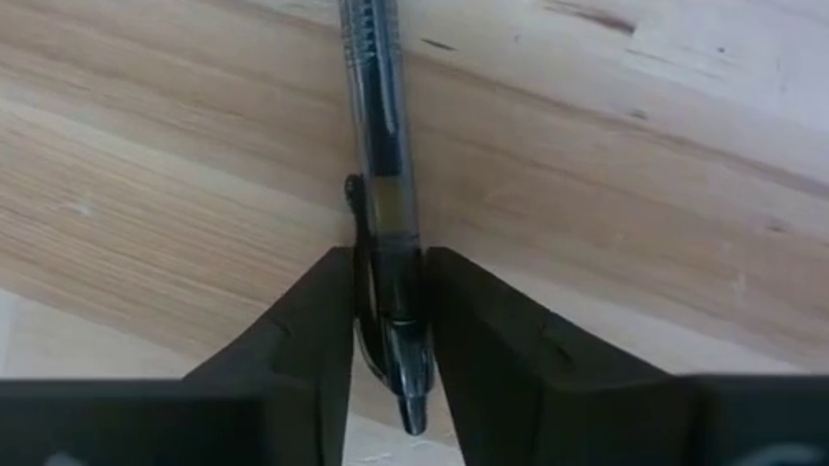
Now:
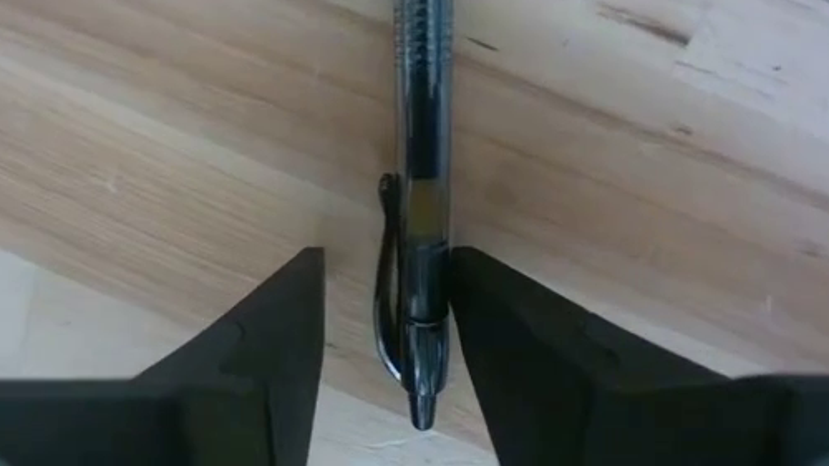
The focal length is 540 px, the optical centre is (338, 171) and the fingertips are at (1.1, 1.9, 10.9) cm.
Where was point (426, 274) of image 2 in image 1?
[399, 271]
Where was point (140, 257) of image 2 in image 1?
[118, 279]
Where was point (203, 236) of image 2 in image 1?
[178, 252]
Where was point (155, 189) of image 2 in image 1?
[128, 209]
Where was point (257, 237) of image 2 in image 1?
[233, 249]
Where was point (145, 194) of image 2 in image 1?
[118, 215]
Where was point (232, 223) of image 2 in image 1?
[206, 237]
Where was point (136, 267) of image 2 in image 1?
[115, 290]
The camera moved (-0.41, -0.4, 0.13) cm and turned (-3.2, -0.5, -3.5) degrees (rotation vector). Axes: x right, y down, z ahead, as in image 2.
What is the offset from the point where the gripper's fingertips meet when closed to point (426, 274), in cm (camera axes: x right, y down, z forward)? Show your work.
Match in image 1: (399, 271)
Lens distortion: small
With the camera's turn undone = (399, 271) rotated by (3.2, 0.5, 3.5) degrees = (398, 244)
Disparity in y = 244 − 274 = -30 px
Pixels from centre = 244 − 171 = 73 px
Depth = (focal length × move down − pixels from centre × move ahead) / disparity = (540 × (-0.4) − 73 × 0.13) / (-30) = (-216 − 9.49) / (-30) = -225.49 / (-30) = 7.5 cm
Right of the camera = (x − centre x) × depth / focal length = (426 − 338) × 7.5 / 540 = 1.2 cm
Down from the camera = (y − centre y) × depth / focal length = (274 − 171) × 7.5 / 540 = 1.4 cm
Offset = (right, down, depth) − fingertips = (1.2, 1.4, 7.5) − (1.1, 1.9, 10.9) = (0.1, -0.5, -3.4) cm
Is that point where the fingertips would close? maybe
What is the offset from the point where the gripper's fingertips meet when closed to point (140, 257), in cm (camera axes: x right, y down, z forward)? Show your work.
Match in image 1: (118, 279)
Lens distortion: small
With the camera's turn undone = (118, 279) rotated by (3.2, 0.5, 3.5) degrees = (120, 234)
Disparity in y = 234 − 257 = -23 px
Pixels from centre = 234 − 171 = 63 px
Depth = (focal length × move down − pixels from centre × move ahead) / disparity = (540 × (-0.4) − 63 × 0.13) / (-23) = (-216 − 8.19) / (-23) = -224.19 / (-23) = 9.7 cm
Right of the camera = (x − centre x) × depth / focal length = (140 − 338) × 9.7 / 540 = -3.6 cm
Down from the camera = (y − centre y) × depth / focal length = (257 − 171) × 9.7 / 540 = 1.5 cm
Offset = (right, down, depth) − fingertips = (-3.6, 1.5, 9.7) − (1.1, 1.9, 10.9) = (-4.7, -0.4, -1.2) cm
Is that point where the fingertips would close? maybe
